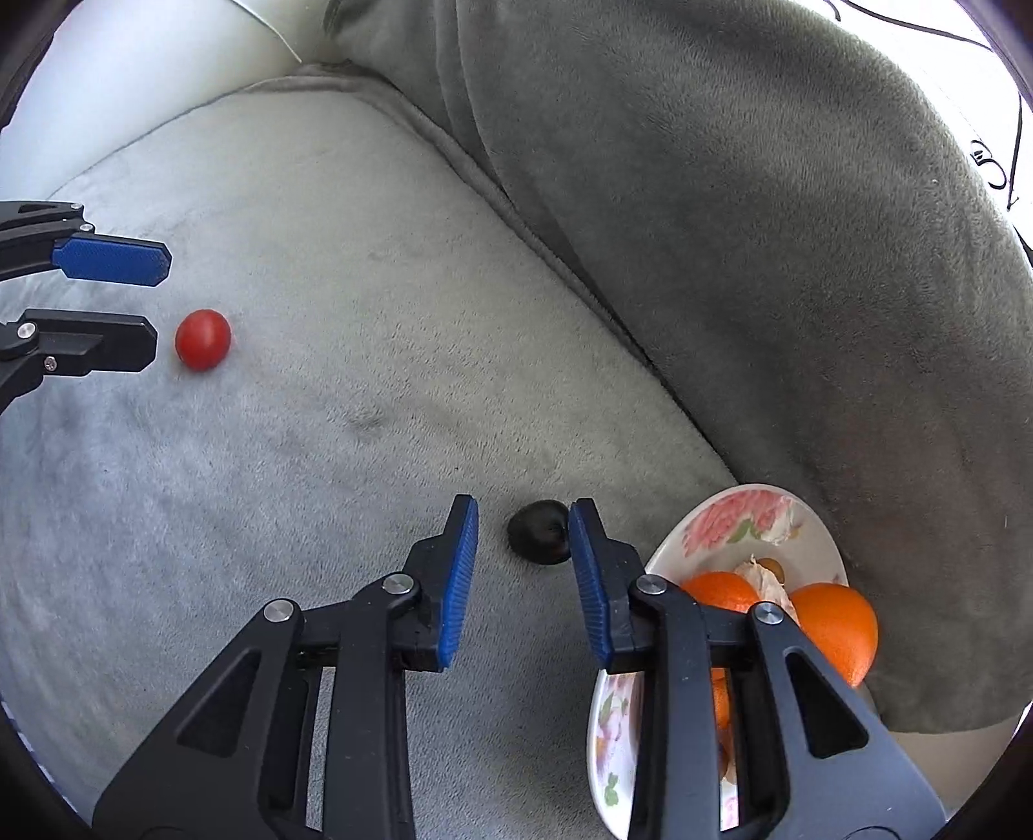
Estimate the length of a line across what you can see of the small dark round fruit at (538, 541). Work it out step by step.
True span ~ 2.3 cm
Opposite edges: (537, 501), (539, 564)
Span in pixels = sqrt((539 - 537)**2 + (564 - 501)**2) = 63 px
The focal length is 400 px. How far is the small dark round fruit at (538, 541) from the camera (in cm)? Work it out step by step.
Depth = focal length * true span / span in pixels = 400 * 2.3 / 63 = 14.6 cm
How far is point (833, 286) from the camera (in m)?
0.10
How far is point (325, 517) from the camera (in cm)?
12.3
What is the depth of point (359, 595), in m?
0.07
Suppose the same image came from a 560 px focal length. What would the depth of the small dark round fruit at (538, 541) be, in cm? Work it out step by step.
Depth = focal length * true span / span in pixels = 560 * 2.3 / 63 = 20.4 cm
